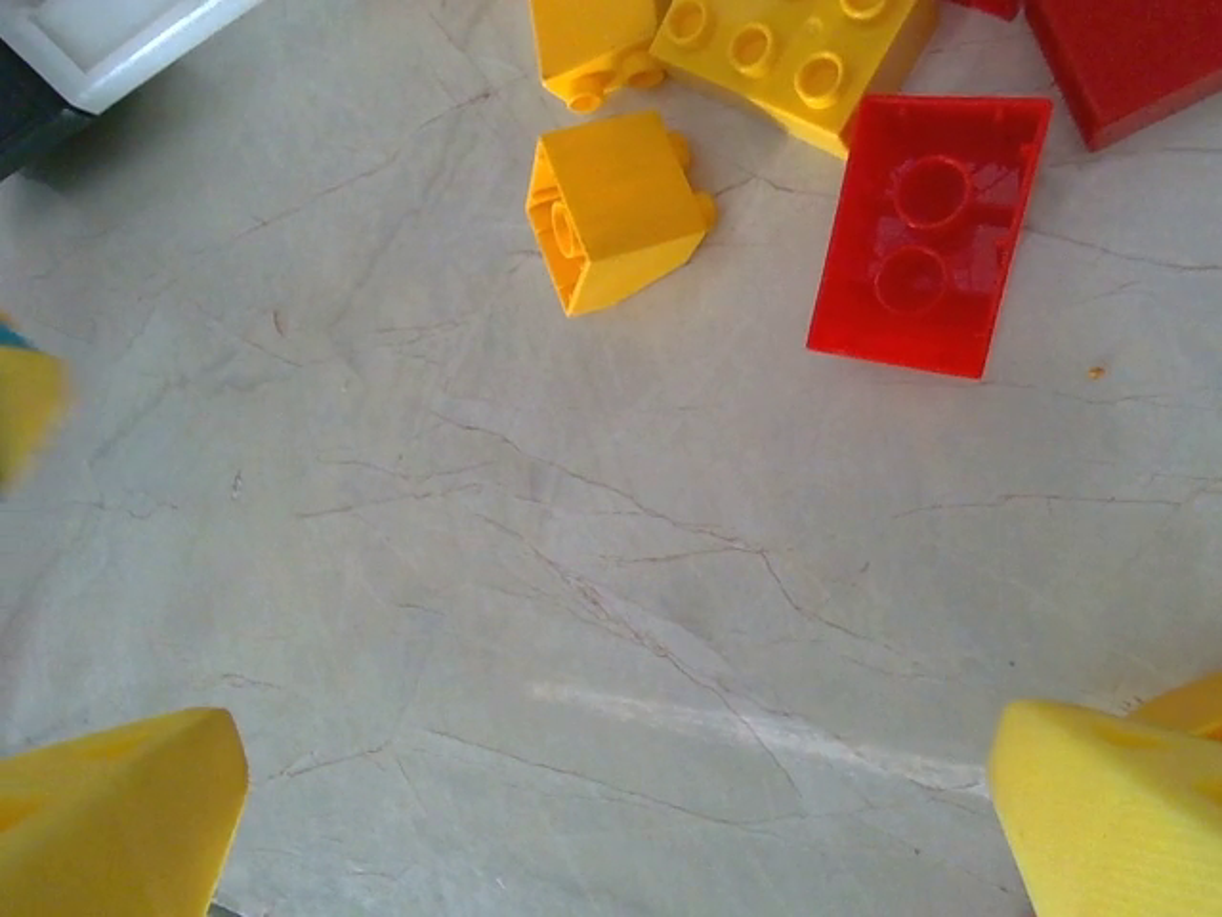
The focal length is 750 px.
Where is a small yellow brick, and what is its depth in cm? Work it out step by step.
Pixel: (615, 207)
Edges: (586, 125), (649, 283)
Span in pixels = √((649 - 586)² + (283 - 125)²) = 170 px
True span ≈ 3.8 cm
Depth = focal length × true span / span in pixels = 750 × 3.8 / 170 = 16.8 cm
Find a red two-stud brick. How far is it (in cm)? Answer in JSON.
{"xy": [928, 235], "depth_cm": 13.7}
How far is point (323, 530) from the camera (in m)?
0.246
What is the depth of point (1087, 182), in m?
0.141
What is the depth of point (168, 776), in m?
0.079
